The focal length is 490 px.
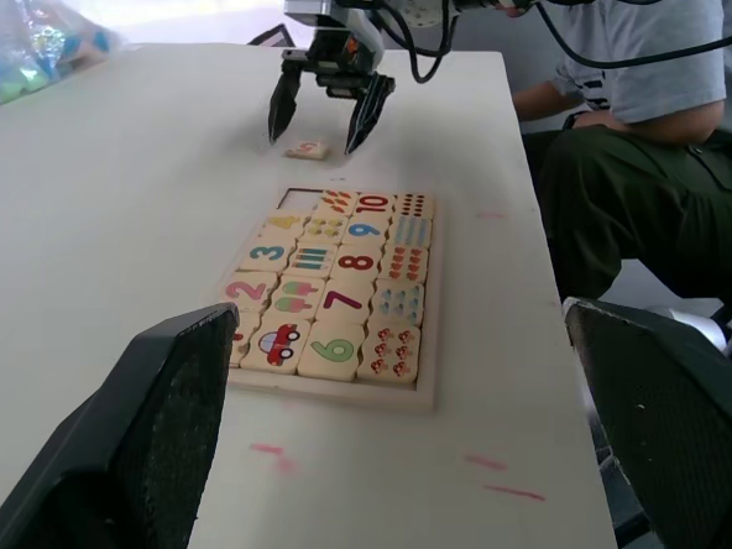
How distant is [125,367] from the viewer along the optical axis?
0.214 ft

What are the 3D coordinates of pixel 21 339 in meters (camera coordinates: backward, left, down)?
(-0.247, 0.178, 0.034)

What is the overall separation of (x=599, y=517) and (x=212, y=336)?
16.9cm

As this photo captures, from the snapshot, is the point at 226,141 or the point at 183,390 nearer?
the point at 183,390

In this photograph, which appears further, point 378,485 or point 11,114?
point 11,114

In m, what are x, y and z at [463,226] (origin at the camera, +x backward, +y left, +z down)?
(-0.342, -0.067, -0.033)

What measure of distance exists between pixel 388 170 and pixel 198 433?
358 mm

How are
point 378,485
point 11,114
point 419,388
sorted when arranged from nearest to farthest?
1. point 378,485
2. point 419,388
3. point 11,114

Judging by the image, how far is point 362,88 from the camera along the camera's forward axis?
438 mm

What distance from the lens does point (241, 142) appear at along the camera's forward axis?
1.493 feet

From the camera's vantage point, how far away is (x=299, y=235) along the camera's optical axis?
322mm

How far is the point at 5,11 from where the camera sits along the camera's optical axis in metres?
0.58

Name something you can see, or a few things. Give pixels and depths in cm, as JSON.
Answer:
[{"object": "person", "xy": [654, 119], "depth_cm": 81.6}, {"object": "board", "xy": [334, 395], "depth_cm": 22.4}]

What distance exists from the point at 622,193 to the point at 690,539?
84.7 centimetres

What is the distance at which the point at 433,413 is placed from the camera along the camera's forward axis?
0.22m

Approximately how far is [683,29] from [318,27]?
66.2 centimetres

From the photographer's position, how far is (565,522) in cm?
18.1

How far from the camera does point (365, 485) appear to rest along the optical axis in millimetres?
191
